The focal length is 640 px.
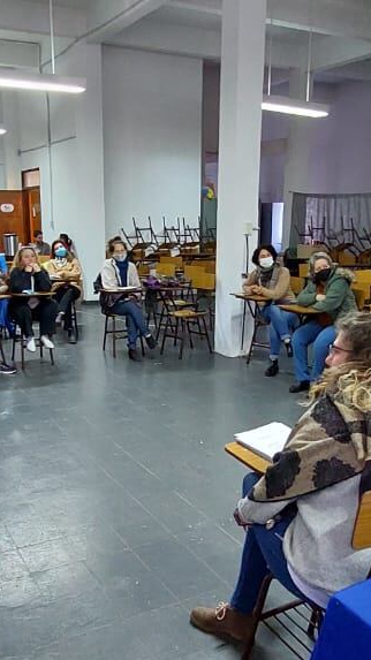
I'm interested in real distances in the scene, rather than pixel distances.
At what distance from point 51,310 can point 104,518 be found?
4.00m

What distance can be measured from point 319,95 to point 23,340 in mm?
10080

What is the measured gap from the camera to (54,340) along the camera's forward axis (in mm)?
7414

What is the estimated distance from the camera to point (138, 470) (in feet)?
11.9

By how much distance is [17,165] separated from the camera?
12621mm

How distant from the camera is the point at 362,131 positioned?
530 inches

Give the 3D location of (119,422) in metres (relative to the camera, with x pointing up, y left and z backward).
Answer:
(-0.66, 0.47, -4.46)

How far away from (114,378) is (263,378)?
4.39 feet

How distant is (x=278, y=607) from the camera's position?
7.15 feet

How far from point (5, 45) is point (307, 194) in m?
5.98

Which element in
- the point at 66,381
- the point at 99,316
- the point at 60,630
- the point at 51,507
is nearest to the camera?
the point at 60,630

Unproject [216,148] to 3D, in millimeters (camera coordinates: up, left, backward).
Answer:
(3819, -632, -13797)

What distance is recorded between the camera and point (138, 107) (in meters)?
10.4

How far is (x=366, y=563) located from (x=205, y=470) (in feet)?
6.86

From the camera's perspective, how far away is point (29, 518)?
10.0ft

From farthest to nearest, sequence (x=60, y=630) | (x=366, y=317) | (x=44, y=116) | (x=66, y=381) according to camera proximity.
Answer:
(x=44, y=116) → (x=66, y=381) → (x=60, y=630) → (x=366, y=317)

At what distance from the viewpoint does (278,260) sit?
21.2 ft

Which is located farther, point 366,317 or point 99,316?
point 99,316

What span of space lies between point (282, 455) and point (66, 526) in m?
1.70

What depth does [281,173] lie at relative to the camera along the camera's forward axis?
1616 cm

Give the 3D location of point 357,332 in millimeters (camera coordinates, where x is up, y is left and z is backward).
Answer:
(-11, -473, -1771)

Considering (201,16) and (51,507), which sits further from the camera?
(201,16)

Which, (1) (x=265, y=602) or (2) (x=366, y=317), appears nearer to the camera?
(2) (x=366, y=317)
